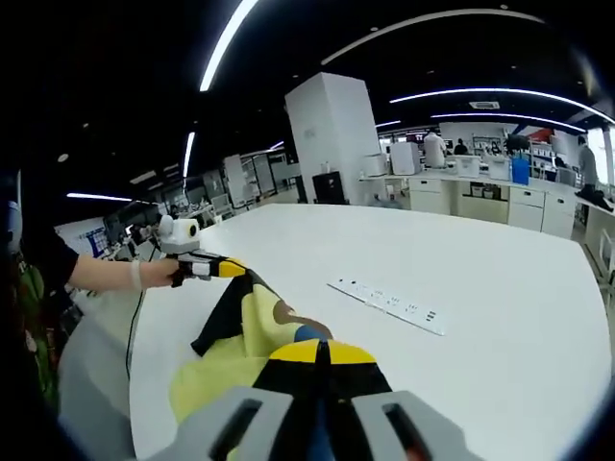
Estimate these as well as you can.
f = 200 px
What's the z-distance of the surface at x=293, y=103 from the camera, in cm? 286.3 cm
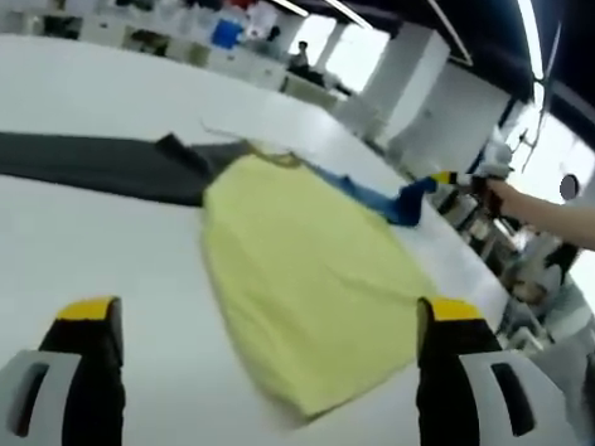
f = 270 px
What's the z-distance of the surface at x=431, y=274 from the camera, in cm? 45.5 cm
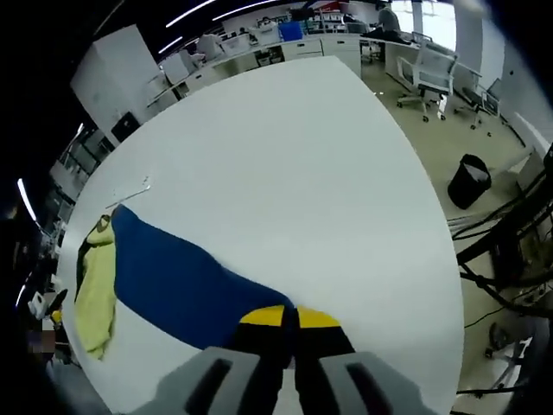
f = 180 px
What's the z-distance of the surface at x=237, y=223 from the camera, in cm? 18.8 cm
